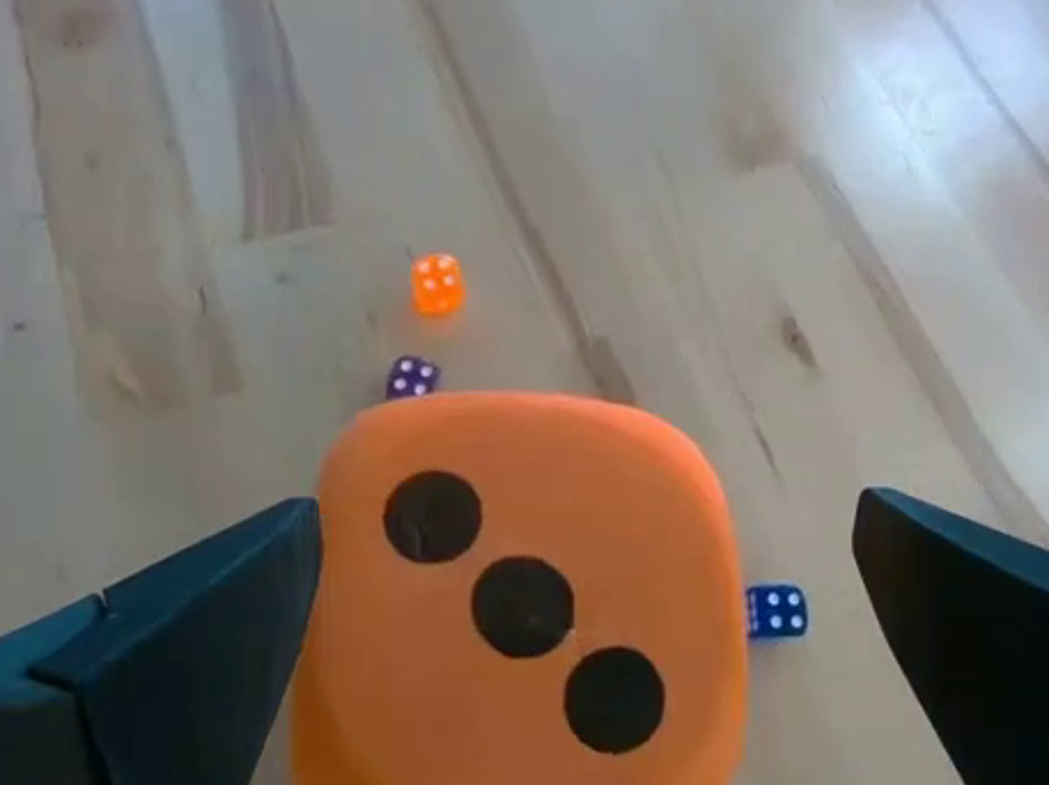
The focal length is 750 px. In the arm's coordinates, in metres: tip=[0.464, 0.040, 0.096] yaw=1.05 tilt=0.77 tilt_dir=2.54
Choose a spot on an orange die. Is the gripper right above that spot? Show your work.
Orange die: pixel (538, 602)
Where the gripper would land: (586, 567)
Error right in the picture ≈ -0.009 m
Error up in the picture ≈ -0.007 m
Picture right, in the arm's axes = (cos(yaw), sin(yaw)) = (cos(1.05), sin(1.05)) = (0.498, 0.867)
Picture up, in the arm's axes = (-sin(yaw), cos(yaw)) = (-0.867, 0.498)
Move = error right × picture right + error up × picture up = -0.009 × (0.498, 0.867) + (-0.007) × (-0.867, 0.498) = (0.002, -0.011) m
Goal = tip + move = (0.464, 0.040) + (0.002, -0.011) = (0.466, 0.029) m
Length of the move = √(0.002² + (-0.011)²) = 0.011 m
Lined up (within 0.02 m)? 0.011 < 0.02, so yes
